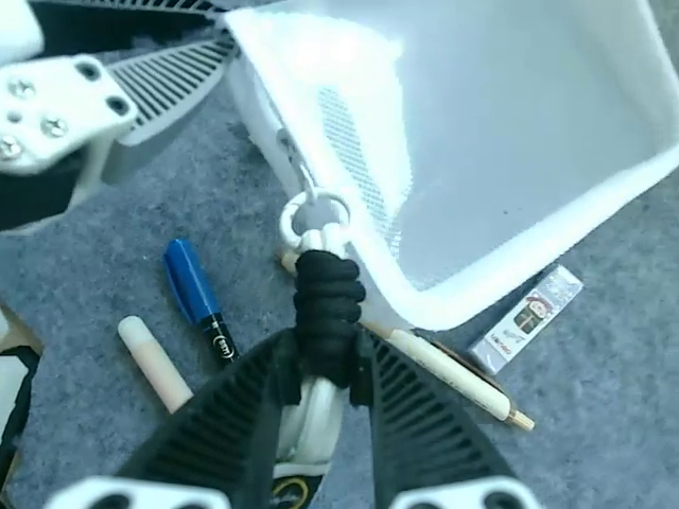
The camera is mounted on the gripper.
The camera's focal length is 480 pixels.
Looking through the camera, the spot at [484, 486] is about 76 mm away.
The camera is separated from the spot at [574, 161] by 246 mm.
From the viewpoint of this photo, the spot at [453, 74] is 252 mm away.
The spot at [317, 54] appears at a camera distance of 238 mm.
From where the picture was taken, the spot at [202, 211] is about 234 mm away.
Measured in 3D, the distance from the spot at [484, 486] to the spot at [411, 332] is 146 mm.
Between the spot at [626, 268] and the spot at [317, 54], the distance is 187 mm.
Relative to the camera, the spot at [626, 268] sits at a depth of 239 mm.
